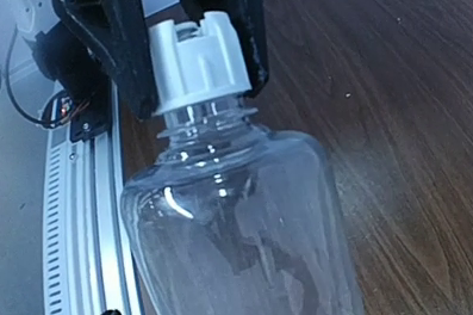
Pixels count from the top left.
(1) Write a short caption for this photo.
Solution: A robot gripper holds a clear bottle by its top above a dark wooden surface.
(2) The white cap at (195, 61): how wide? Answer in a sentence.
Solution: It measures about 1.0 inches.
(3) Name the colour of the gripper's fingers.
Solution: Black
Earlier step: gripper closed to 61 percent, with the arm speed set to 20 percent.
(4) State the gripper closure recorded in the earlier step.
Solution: The gripper was closed to 61 percent.
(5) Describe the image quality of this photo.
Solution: The photo is slightly soft and grainy, with a cool tint on the left.
